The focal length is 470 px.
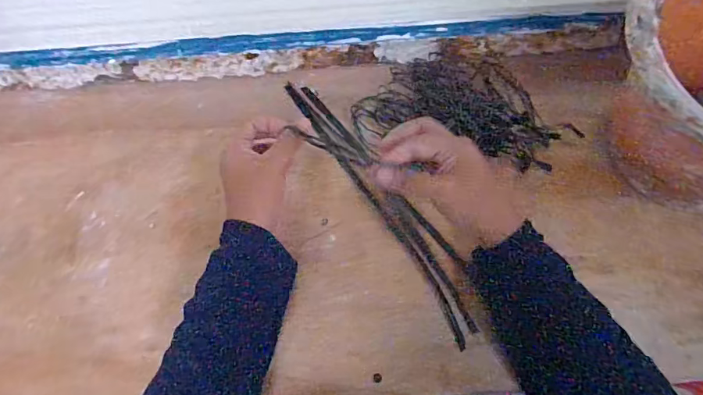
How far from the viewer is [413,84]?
0.53 m

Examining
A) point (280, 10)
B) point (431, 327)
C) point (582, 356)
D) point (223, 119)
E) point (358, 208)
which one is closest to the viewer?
point (582, 356)

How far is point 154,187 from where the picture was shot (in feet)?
1.61

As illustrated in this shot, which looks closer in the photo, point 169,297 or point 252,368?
point 252,368

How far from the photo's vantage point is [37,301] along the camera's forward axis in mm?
447

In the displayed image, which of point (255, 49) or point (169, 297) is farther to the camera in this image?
point (255, 49)

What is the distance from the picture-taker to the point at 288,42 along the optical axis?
1.671 ft

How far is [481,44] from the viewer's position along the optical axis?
21.60 inches

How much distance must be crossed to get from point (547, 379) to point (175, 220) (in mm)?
372

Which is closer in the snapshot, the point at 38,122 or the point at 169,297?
the point at 169,297

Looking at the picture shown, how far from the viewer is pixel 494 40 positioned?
0.55 m

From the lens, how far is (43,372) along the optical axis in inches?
16.60

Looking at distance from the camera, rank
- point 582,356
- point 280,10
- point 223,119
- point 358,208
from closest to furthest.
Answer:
point 582,356
point 358,208
point 223,119
point 280,10

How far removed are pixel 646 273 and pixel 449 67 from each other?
295mm

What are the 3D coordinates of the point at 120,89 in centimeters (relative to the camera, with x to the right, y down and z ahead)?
(-27.3, -12.8, 55.7)

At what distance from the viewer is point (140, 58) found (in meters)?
0.51

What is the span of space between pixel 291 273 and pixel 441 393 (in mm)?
167

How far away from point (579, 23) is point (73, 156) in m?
0.57

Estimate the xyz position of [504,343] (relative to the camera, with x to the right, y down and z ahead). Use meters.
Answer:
(0.131, 0.125, 0.402)

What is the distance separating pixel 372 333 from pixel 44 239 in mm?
338

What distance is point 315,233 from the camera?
0.47 m

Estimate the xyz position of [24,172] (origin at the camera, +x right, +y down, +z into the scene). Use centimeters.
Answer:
(-34.7, -2.6, 50.0)

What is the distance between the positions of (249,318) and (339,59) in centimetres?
30.9
